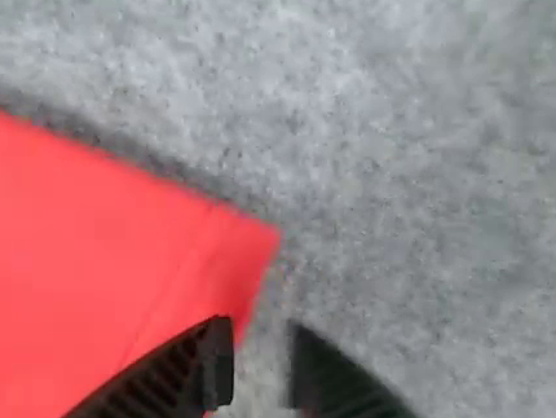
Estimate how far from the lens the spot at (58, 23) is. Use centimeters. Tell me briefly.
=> Maybe 12 centimetres.
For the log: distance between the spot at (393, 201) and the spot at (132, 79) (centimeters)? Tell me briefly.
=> Estimated: 7 centimetres.
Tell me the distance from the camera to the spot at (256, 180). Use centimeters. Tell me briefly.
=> Roughly 14 centimetres from the viewpoint.
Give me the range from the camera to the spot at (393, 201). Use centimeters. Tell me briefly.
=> Close to 14 centimetres.
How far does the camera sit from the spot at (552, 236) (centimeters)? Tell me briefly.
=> Looks like 15 centimetres.
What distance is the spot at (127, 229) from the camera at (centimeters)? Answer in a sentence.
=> I'd say 12 centimetres.
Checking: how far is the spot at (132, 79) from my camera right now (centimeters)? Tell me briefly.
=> About 13 centimetres from the camera.
